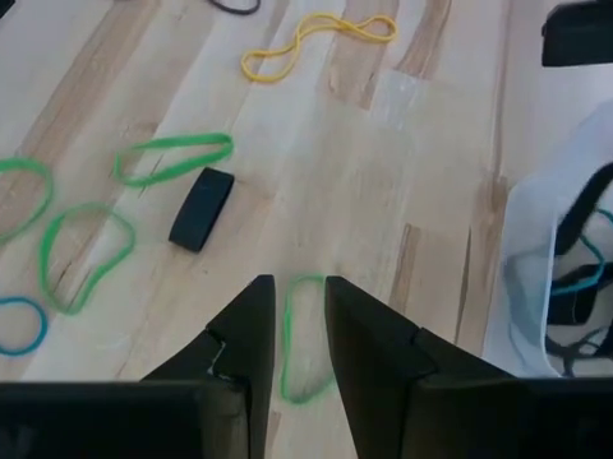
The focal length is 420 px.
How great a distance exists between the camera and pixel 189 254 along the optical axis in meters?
0.243

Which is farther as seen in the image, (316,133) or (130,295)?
(316,133)

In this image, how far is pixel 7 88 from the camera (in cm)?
25.8

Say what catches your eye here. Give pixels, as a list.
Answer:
- green band [304, 338]

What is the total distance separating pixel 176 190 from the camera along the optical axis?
25.7 centimetres

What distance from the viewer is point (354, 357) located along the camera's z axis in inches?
3.27

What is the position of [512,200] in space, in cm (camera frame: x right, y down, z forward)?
(14.5, -2.0, 30.7)

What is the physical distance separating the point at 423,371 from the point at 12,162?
27.5 cm

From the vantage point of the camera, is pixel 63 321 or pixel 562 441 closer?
pixel 562 441

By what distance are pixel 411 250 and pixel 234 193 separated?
12.0cm

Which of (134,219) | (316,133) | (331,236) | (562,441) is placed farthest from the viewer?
(316,133)

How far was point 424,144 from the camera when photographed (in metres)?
0.311

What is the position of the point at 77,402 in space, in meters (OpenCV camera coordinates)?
(-0.019, 0.015, 0.033)

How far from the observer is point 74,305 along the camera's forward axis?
21.9cm

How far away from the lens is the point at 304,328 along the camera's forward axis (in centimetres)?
24.1

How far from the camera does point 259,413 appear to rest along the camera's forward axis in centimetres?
7.3

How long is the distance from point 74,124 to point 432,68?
0.893 feet

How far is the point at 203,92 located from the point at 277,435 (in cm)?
22.5
